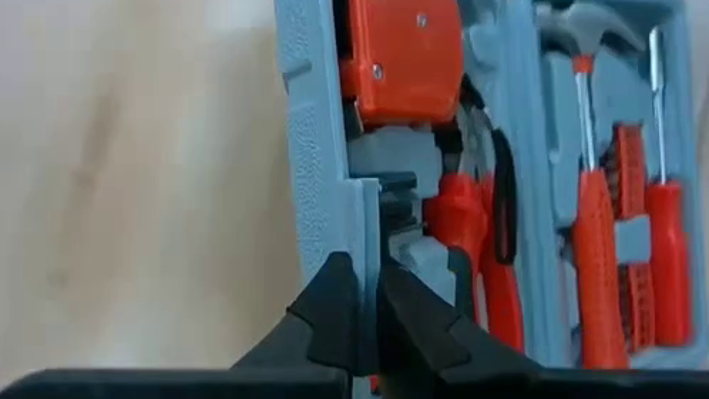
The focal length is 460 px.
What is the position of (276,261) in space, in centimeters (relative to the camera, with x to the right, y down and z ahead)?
(-3.1, 2.5, 18.2)

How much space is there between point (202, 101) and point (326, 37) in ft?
0.244

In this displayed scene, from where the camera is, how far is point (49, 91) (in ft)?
0.476

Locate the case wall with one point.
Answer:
[322,207]

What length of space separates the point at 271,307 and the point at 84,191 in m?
0.080

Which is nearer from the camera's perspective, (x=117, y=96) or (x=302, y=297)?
(x=302, y=297)

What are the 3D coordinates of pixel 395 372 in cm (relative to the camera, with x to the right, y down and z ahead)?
(0.7, 3.0, 8.1)

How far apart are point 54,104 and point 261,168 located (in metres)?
0.074

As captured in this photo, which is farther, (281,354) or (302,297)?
(302,297)

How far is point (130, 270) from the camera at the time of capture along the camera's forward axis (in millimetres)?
157

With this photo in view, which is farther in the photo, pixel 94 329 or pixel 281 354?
pixel 94 329

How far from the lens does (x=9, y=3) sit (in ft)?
0.458

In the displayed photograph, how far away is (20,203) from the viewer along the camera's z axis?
14.2 centimetres

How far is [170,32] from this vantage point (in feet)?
0.532

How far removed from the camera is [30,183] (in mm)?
143

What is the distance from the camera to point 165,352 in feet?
0.535

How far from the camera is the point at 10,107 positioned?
140 millimetres

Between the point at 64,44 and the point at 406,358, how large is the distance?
15.0cm
